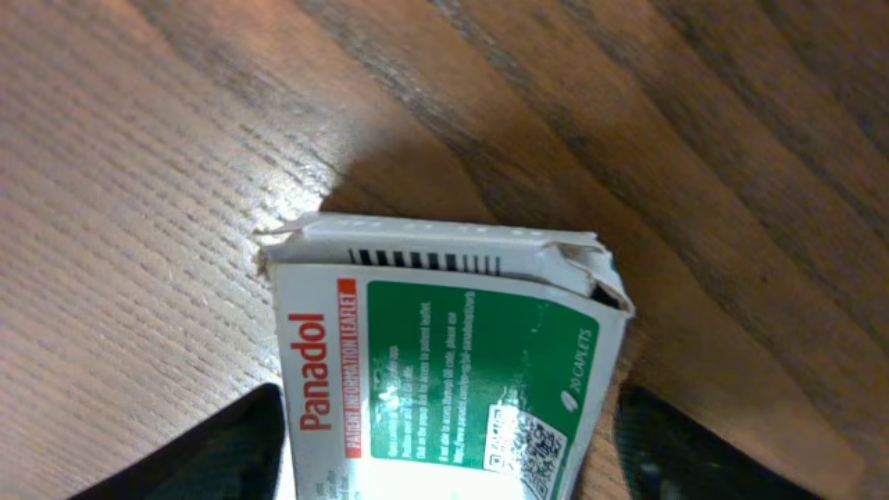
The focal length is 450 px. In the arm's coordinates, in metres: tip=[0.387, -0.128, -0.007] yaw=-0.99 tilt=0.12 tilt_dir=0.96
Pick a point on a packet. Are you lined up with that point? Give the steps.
Packet: at (452, 321)
Where the gripper would land: (443, 410)
Offset right in the image ≈ 0.002 m
Offset up in the image ≈ 0.032 m
Image right, in the arm's axes = (cos(yaw), sin(yaw)) = (cos(-0.99), sin(-0.99)) = (0.549, -0.836)
Image up, in the arm's axes = (-sin(yaw), cos(yaw)) = (0.836, 0.549)
Move = offset right × image right + offset up × image up = 0.002 × (0.549, -0.836) + 0.032 × (0.836, 0.549) = (0.028, 0.016) m
New position = tip + move = (0.387, -0.128) + (0.028, 0.016) = (0.415, -0.112) m
Distance to move = √(0.028² + 0.016²) = 0.032 m
Lined up (within 0.02 m)? 0.032 ≥ 0.02, so no
